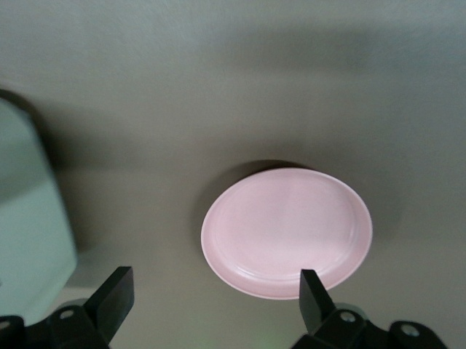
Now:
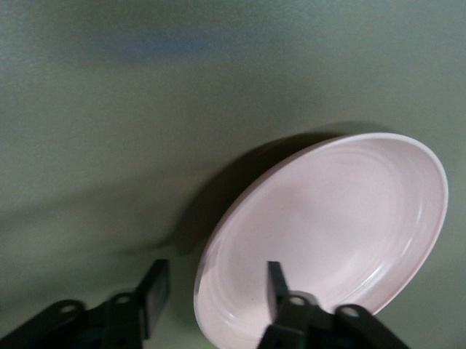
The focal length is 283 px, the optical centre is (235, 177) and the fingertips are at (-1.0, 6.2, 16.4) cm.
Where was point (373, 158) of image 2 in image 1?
[330, 191]
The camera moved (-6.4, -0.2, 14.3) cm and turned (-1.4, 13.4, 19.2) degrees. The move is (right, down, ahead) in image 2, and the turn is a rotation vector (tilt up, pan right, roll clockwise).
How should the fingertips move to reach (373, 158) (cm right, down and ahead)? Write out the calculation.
Same point in image 1: (330, 191)
Lens distortion: small
Corrected for the turn = (330, 191) rotated by (1.4, -13.4, -19.2) degrees = (260, 164)
Disparity in x = 260 - 373 = -113 px
Pixels from centre = 260 - 235 = 25 px
Depth = (focal length · move right - pixels from centre · move ahead) / disparity = (283 · (-6.4) - 25 · 14.3) / (-113) = (-1811.2 - 357.5) / (-113) = -2168.7 / (-113) = 19.2 cm
Right of the camera = (x - centre x) · depth / focal length = (373 - 235) · 19.2 / 283 = 9.4 cm
Down from the camera = (y - centre y) · depth / focal length = (158 - 177) · 19.2 / 283 = -1.3 cm
Offset = (right, down, depth) - fingertips = (9.4, -1.3, 19.2) - (-1.0, 6.2, 16.4) = (10.4, -7.5, 2.8) cm
Would closing now pinch that exact spot? no
